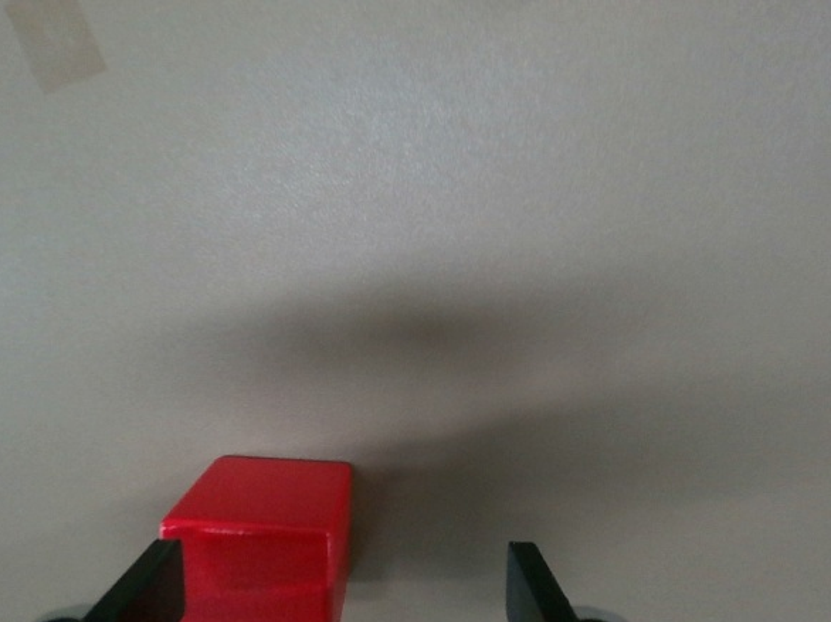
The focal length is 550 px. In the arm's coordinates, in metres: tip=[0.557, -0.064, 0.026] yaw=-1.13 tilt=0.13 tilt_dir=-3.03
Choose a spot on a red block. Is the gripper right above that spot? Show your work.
Red block: at (258, 524)
Where the gripper would land: (347, 553)
Gap right in the picture ≈ -0.024 m
Gap up in the picture ≈ 0.013 m
Picture right, in the arm's axes = (cos(yaw), sin(yaw)) = (cos(-1.13), sin(-1.13)) = (0.427, -0.904)
Picture up, in the arm's axes = (-sin(yaw), cos(yaw)) = (0.904, 0.427)
Move = gap right × picture right + gap up × picture up = -0.024 × (0.427, -0.904) + 0.013 × (0.904, 0.427) = (0.002, 0.027) m
New position = tip + move = (0.557, -0.064) + (0.002, 0.027) = (0.559, -0.037) m
Length of the move = √(0.002² + 0.027²) = 0.027 m
Lined up (within 0.02 m)? 0.027 ≥ 0.02, so no
